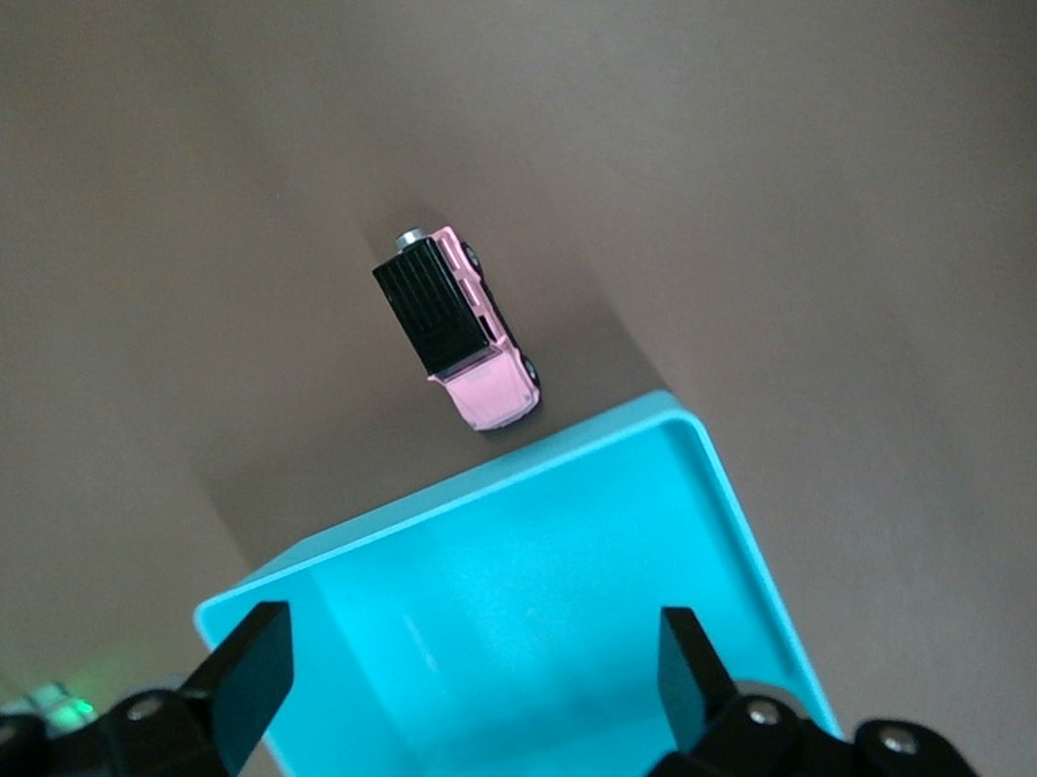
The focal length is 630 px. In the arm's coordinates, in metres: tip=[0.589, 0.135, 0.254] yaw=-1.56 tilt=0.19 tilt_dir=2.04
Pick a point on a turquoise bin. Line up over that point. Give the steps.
Turquoise bin: pixel (477, 615)
Where the gripper would land: (569, 405)
Error right in the picture ≈ -0.065 m
Error up in the picture ≈ -0.155 m
Picture right, in the arm's axes = (cos(yaw), sin(yaw)) = (cos(-1.56), sin(-1.56)) = (0.011, -1.000)
Picture up, in the arm's axes = (-sin(yaw), cos(yaw)) = (1.000, 0.011)
Move = error right * picture right + error up * picture up = -0.065 * (0.011, -1.000) + (-0.155) * (1.000, 0.011) = (-0.156, 0.063) m
Target = tip + move = (0.589, 0.135) + (-0.156, 0.063) = (0.433, 0.198) m
Length of the move = sqrt((-0.156)^2 + 0.063^2) = 0.168 m
Lined up already (within 0.02 m)? 0.168 >= 0.02, so no
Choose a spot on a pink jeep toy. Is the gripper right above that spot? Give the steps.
Pink jeep toy: pixel (433, 284)
Where the gripper would land: (569, 405)
Error right in the picture ≈ -0.073 m
Error up in the picture ≈ 0.081 m
Picture right, in the arm's axes = (cos(yaw), sin(yaw)) = (cos(-1.56), sin(-1.56)) = (0.011, -1.000)
Picture up, in the arm's axes = (-sin(yaw), cos(yaw)) = (1.000, 0.011)
Move = error right * picture right + error up * picture up = -0.073 * (0.011, -1.000) + 0.081 * (1.000, 0.011) = (0.080, 0.074) m
Target = tip + move = (0.589, 0.135) + (0.080, 0.074) = (0.669, 0.209) m
Length of the move = sqrt(0.080^2 + 0.074^2) = 0.109 m
Lined up (within 0.02 m)? 0.109 >= 0.02, so no
